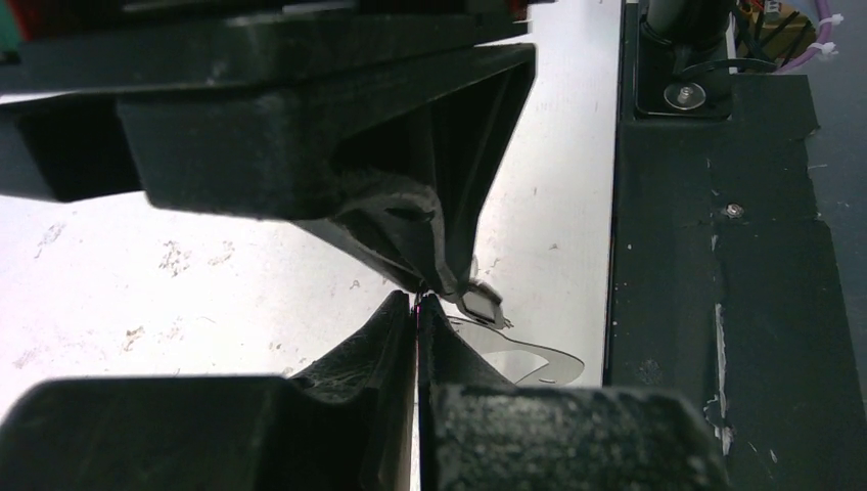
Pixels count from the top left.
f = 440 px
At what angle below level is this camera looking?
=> approx. 61 deg
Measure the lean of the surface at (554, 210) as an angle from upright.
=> approx. 90 deg
